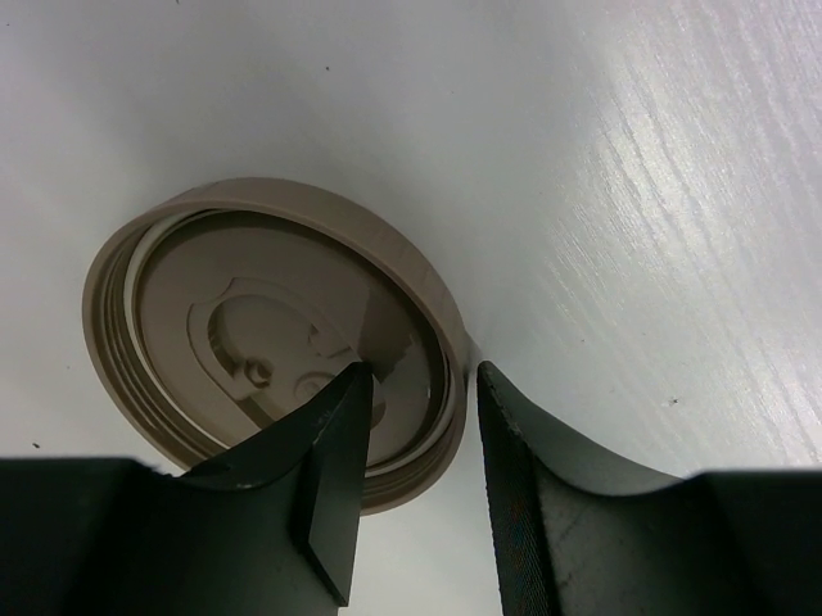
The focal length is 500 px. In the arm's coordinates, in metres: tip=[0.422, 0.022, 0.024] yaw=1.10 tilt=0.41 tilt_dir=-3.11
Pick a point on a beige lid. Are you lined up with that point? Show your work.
Beige lid: at (233, 298)
Going straight down, the gripper lands at: (420, 373)
Offset right in the picture ≈ -0.052 m
Offset up in the picture ≈ 0.024 m
Picture right, in the arm's axes = (cos(yaw), sin(yaw)) = (cos(1.10), sin(1.10)) = (0.454, 0.891)
Picture up, in the arm's axes = (-sin(yaw), cos(yaw)) = (-0.891, 0.454)
Move = offset right × picture right + offset up × picture up = -0.052 × (0.454, 0.891) + 0.024 × (-0.891, 0.454) = (-0.045, -0.035) m
Goal = tip + move = (0.422, 0.022) + (-0.045, -0.035) = (0.377, -0.013) m
Distance to move = √((-0.045)² + (-0.035)²) = 0.057 m
Lined up (within 0.02 m)? 0.057 ≥ 0.02, so no
